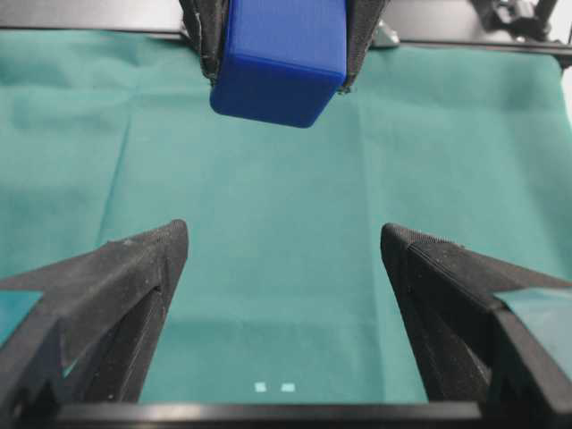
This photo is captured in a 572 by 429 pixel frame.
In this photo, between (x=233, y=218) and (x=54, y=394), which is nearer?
(x=54, y=394)

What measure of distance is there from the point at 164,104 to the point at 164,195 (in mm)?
119

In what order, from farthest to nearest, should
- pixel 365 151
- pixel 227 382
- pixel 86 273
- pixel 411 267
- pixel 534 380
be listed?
pixel 365 151, pixel 227 382, pixel 411 267, pixel 86 273, pixel 534 380

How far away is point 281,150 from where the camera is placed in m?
0.558

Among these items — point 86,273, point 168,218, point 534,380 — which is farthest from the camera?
point 168,218

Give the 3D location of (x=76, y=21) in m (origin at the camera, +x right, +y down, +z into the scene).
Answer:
(-0.233, -0.222, 0.663)

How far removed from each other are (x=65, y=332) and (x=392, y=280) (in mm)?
93

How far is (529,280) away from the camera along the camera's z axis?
11.0 centimetres

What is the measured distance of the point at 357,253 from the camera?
1.614 ft

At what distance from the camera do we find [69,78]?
0.604m

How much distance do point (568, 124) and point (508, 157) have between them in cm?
9.1

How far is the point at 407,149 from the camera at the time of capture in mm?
567

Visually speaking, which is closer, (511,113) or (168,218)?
(168,218)

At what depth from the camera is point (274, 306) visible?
1.505 ft

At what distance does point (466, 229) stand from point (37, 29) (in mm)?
519

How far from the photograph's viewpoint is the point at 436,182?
1.781 ft

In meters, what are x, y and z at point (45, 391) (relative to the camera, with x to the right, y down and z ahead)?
(-0.036, 0.028, 0.087)

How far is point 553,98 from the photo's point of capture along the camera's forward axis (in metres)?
0.616

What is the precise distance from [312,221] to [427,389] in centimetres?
38.1

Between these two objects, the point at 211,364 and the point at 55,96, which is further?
the point at 55,96

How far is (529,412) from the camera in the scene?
0.282ft

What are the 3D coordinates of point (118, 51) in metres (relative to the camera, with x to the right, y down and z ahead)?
(-0.175, -0.177, 0.629)

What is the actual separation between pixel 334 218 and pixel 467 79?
0.807 ft
